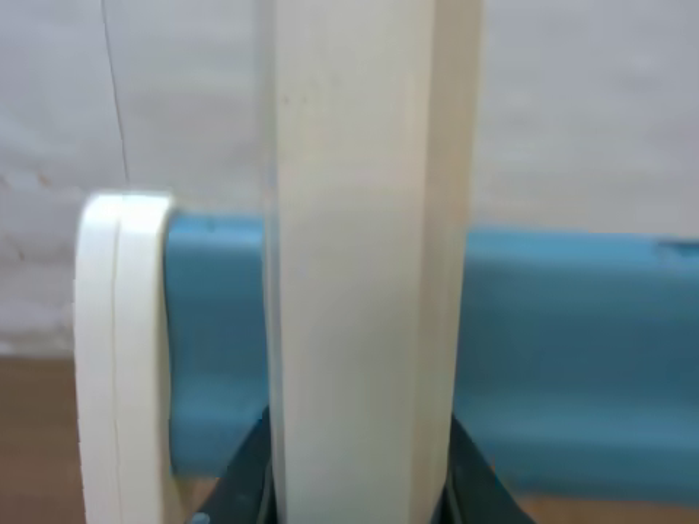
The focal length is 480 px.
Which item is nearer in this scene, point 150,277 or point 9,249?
point 150,277

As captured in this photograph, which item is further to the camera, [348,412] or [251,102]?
[251,102]

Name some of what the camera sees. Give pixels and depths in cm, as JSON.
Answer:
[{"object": "pipette", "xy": [356, 219], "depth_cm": 6.0}]

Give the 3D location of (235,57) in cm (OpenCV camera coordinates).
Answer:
(-8.7, -15.6, 36.3)

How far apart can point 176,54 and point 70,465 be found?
12.93 inches

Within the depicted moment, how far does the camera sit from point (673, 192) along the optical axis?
0.395 m

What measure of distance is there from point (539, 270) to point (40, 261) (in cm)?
46.6

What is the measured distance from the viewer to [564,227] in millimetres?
410

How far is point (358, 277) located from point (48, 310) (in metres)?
0.496

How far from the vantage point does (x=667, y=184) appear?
0.391 m

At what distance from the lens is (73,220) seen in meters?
0.421

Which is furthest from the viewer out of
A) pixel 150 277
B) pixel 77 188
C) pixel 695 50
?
pixel 77 188

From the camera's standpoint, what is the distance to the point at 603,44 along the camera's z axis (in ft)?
1.148

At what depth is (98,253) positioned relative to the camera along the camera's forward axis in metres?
0.113

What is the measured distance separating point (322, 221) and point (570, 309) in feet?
0.248

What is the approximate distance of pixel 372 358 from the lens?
0.065 meters

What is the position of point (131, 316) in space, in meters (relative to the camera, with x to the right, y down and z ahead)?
(-0.052, 0.013, 0.115)

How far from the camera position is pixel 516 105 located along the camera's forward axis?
370 millimetres
